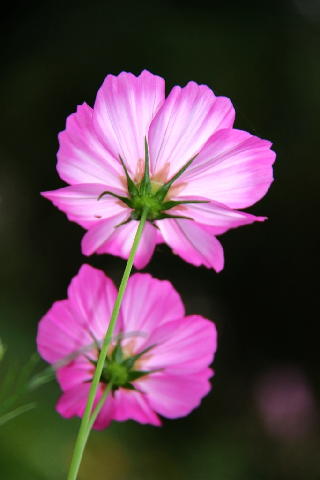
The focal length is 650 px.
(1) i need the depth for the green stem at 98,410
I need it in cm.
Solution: About 19cm.
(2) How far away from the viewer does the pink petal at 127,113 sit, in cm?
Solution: Around 21cm.
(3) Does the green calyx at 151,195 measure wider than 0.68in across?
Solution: Yes.
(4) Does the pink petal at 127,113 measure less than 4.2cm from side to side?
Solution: Yes.
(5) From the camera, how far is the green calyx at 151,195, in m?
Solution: Roughly 0.22m from the viewpoint.
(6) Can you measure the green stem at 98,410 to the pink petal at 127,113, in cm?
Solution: About 9cm apart.
